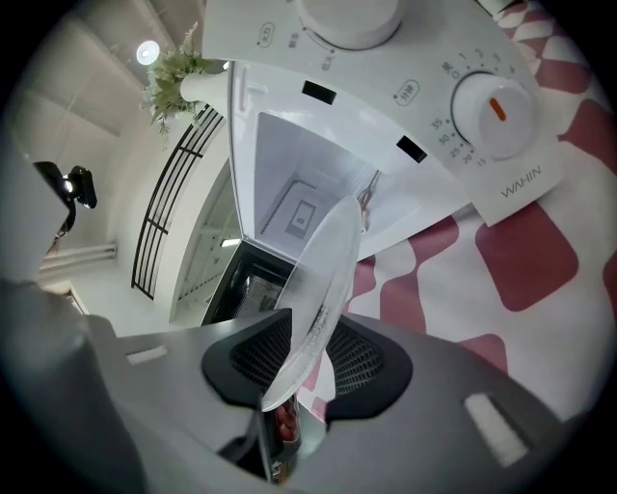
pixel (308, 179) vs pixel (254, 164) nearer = pixel (254, 164)
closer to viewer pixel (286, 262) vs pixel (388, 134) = pixel (388, 134)
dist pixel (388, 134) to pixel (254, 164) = 13.5cm
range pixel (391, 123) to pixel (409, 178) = 4.9cm
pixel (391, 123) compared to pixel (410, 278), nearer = pixel (391, 123)
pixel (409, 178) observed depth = 10.3cm
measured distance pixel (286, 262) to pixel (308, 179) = 27.7cm
